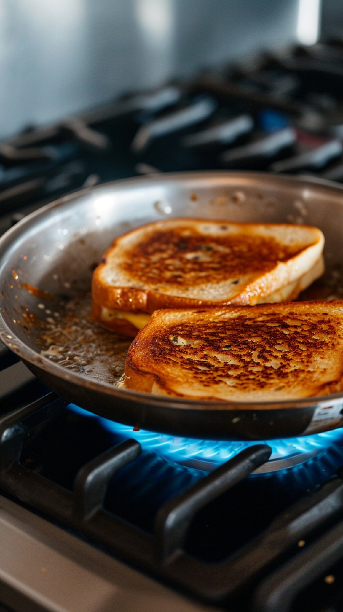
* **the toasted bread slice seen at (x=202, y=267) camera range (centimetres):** 50.0
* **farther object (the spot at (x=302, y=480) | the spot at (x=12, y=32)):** spot at (x=12, y=32)
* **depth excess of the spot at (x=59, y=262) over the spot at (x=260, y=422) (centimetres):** 15.7
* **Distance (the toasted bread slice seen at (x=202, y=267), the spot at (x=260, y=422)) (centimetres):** 16.7
